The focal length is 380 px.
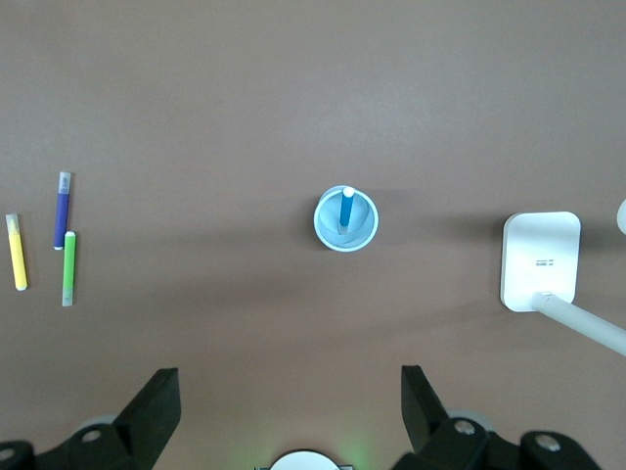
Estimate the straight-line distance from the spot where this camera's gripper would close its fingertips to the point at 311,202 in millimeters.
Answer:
473

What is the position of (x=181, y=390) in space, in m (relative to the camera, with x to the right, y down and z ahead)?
(-0.244, 0.280, 0.688)

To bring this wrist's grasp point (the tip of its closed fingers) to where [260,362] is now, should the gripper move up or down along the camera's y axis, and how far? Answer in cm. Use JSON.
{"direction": "down", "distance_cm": 16.6}

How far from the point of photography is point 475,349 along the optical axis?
26.15 inches

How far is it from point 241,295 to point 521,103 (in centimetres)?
55.2

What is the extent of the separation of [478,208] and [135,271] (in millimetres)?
589

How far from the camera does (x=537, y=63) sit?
57.8cm

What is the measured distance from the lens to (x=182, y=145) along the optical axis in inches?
23.99

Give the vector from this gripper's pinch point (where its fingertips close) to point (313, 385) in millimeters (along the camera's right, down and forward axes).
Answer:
(8, 208, 518)

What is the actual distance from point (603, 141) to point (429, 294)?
14.41 inches

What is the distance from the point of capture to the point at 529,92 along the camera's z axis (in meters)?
0.586

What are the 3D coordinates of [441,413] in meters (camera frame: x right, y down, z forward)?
(0.039, 0.054, 0.116)

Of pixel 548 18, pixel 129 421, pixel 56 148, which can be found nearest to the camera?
pixel 129 421

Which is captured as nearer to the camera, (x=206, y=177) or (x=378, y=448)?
(x=206, y=177)

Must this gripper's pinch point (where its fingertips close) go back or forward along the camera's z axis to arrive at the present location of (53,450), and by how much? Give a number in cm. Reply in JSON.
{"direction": "back", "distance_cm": 5.8}

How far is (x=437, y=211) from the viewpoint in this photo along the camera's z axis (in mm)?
622

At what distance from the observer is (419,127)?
599 millimetres

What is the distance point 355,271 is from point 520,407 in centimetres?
39.9

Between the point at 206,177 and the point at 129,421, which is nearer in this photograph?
the point at 129,421

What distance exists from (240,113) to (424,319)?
0.462m

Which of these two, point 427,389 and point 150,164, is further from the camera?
point 150,164

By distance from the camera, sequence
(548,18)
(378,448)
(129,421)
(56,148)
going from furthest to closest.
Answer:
(378,448) > (56,148) > (548,18) > (129,421)

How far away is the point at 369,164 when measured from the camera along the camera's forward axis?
0.610 metres

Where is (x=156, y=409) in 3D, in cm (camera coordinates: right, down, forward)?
(-5.4, 5.9, 12.7)

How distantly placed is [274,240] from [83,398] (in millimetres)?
469

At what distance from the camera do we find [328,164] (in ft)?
2.005

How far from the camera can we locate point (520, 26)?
1.868ft
